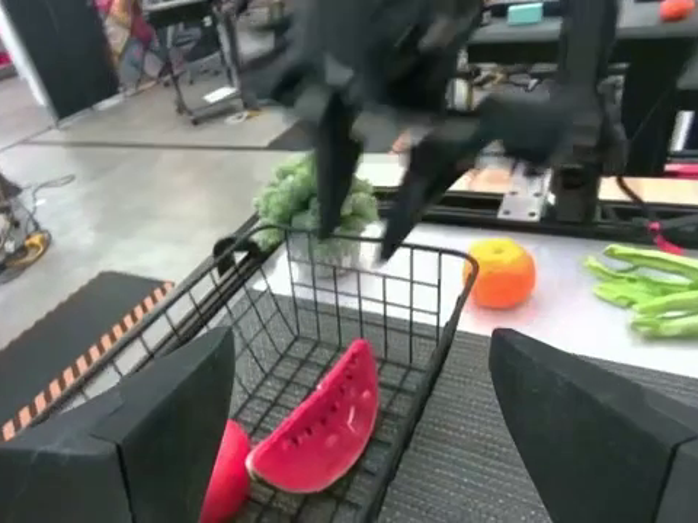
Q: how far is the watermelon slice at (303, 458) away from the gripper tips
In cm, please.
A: Approximately 25.0 centimeters.
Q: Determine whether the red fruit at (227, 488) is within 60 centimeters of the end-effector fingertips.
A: yes
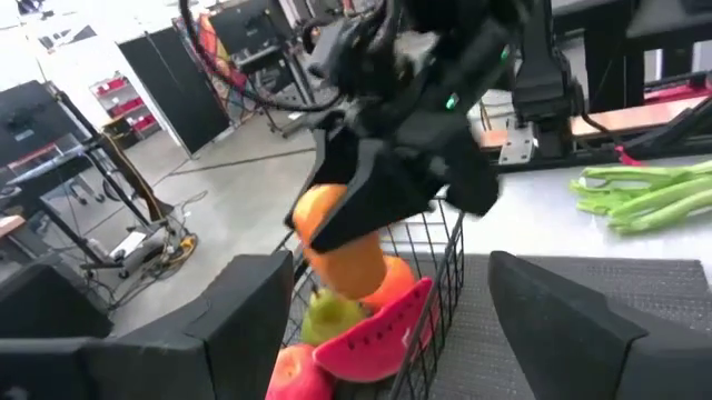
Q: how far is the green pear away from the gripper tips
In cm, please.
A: Approximately 29.9 centimeters.
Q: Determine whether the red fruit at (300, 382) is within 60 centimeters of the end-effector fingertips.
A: yes
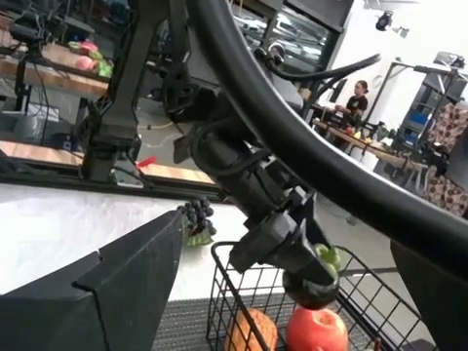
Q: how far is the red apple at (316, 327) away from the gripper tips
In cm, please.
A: Approximately 31.7 centimeters.
